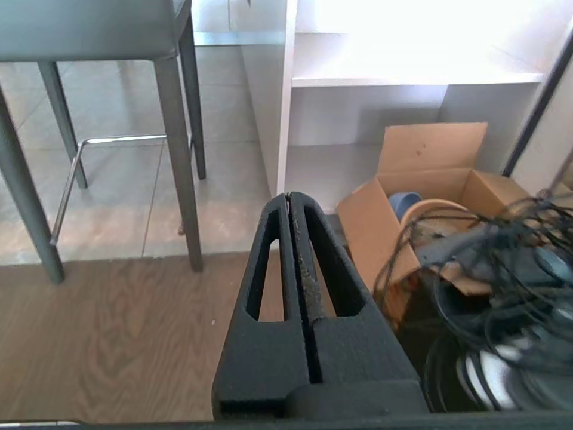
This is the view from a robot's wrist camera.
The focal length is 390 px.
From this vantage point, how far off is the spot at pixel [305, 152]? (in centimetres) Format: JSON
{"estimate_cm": 121.7}
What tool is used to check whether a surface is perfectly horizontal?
A spirit level.
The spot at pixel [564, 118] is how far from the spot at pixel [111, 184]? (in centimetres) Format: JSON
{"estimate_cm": 122.0}
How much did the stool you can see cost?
I can't tell from the photo.
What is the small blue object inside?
The open cardboard box.
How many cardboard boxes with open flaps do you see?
One.
